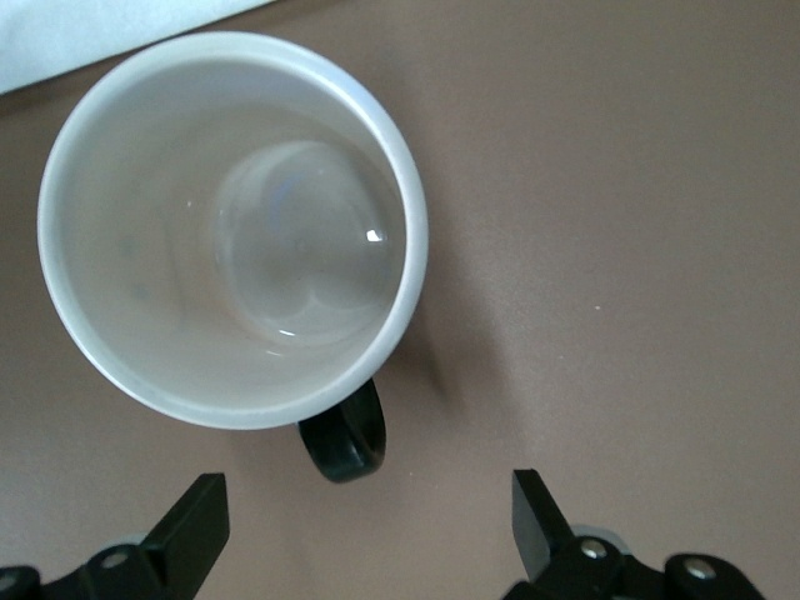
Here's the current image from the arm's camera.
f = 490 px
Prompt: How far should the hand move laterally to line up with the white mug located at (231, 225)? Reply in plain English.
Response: The arm's lateral step to align the jaws with the white mug located at (231, 225) is 60 mm to the left.

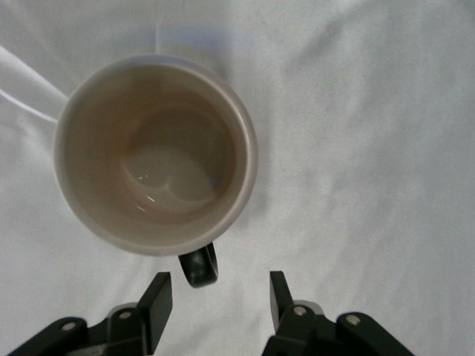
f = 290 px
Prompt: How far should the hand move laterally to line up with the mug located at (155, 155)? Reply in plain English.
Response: The arm's lateral step to align the jaws with the mug located at (155, 155) is 50 mm to the left.

